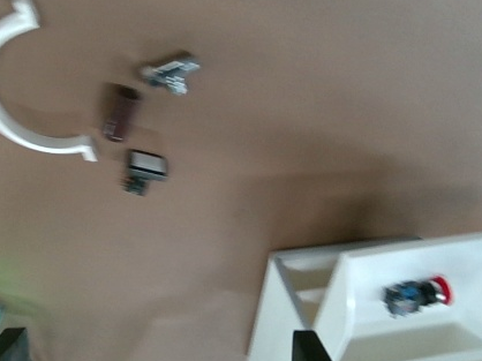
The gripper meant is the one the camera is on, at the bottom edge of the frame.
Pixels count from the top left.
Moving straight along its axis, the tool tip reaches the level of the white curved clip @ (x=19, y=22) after 28.9 cm.
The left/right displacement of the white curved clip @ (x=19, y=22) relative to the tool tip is 15.6 cm to the left.
